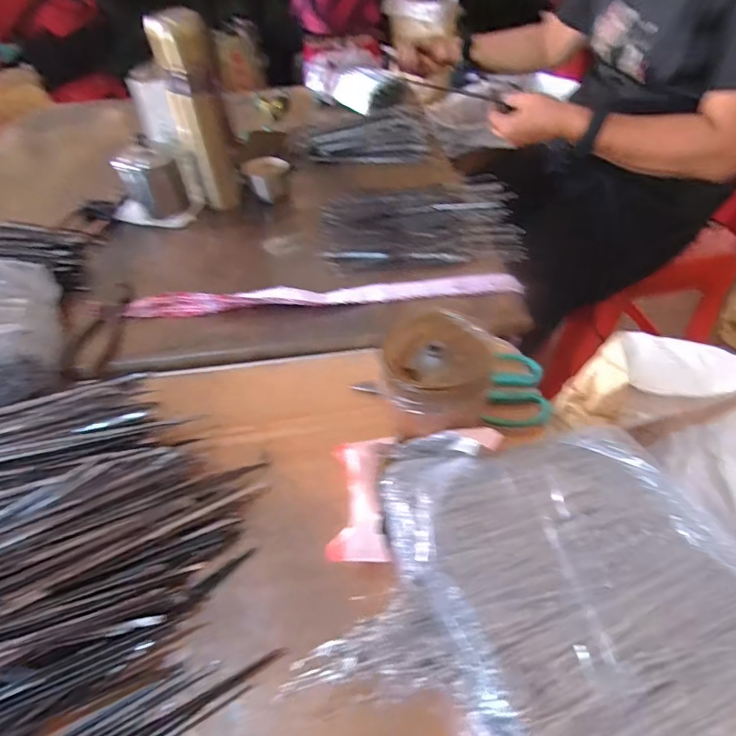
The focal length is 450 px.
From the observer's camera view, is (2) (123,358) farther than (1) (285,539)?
Yes

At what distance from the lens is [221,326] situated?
1.737 feet

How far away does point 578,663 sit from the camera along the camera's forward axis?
0.231 m

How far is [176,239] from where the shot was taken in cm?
65.3

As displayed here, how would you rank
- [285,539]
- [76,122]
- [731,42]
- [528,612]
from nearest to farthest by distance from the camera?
[528,612] → [285,539] → [731,42] → [76,122]

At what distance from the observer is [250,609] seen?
330 mm

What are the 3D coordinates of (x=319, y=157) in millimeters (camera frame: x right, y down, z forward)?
(-85, -367, 791)

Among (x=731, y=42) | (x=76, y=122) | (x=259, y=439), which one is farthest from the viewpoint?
(x=76, y=122)

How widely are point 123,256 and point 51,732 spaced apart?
52.0 centimetres

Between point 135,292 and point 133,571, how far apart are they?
36.1cm

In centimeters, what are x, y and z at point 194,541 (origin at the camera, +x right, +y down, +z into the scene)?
(-13.4, 13.4, 35.0)

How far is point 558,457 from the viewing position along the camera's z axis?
1.067 ft

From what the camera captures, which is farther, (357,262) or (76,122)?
(76,122)

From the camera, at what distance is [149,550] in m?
0.338

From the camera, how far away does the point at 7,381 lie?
1.429ft

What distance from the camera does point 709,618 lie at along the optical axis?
0.243 meters

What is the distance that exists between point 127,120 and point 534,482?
1.169m

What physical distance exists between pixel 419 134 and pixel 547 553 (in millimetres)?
726

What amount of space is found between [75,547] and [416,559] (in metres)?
0.242

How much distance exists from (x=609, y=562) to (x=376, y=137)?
0.733 meters

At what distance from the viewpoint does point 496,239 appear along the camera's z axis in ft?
1.967

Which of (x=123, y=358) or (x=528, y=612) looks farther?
(x=123, y=358)

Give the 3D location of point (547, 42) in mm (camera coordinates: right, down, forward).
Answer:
(368, -666, 927)
